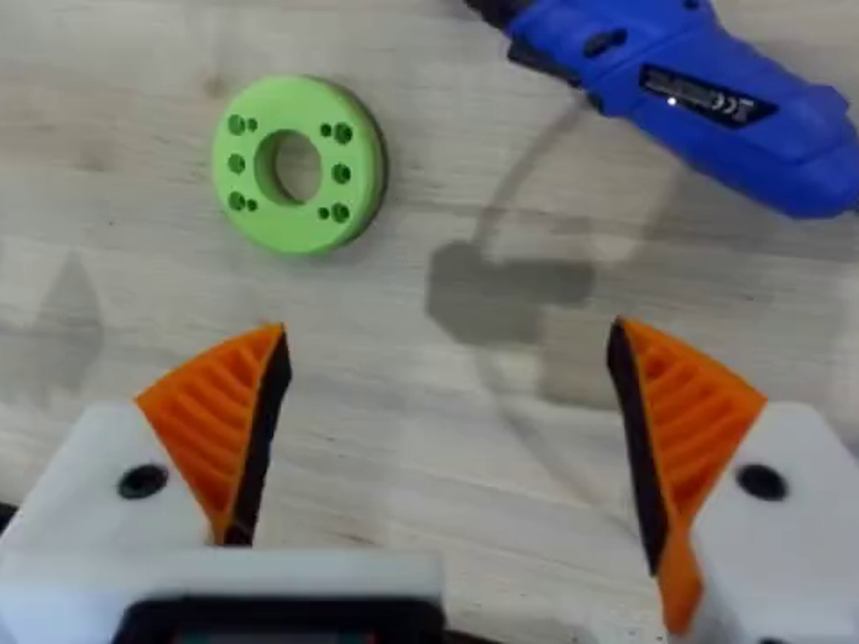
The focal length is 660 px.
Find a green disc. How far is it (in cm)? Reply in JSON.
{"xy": [287, 106], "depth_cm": 32.5}
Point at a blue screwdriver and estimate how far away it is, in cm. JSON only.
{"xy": [756, 124], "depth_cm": 24.7}
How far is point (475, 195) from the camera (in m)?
0.330
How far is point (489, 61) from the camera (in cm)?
31.3
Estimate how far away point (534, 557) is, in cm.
36.9
